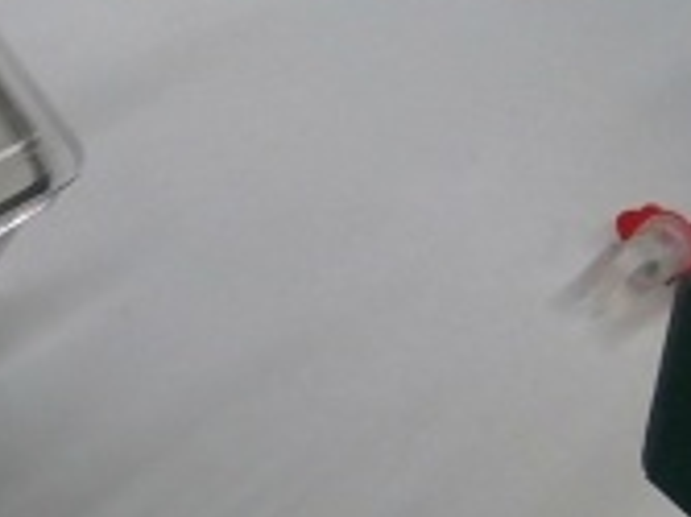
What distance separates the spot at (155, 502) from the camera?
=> 17 cm
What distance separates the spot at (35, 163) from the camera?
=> 23 cm
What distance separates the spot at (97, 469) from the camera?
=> 18 cm
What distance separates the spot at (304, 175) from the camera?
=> 24 cm
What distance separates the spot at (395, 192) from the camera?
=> 25 cm
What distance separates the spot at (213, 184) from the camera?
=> 23 cm
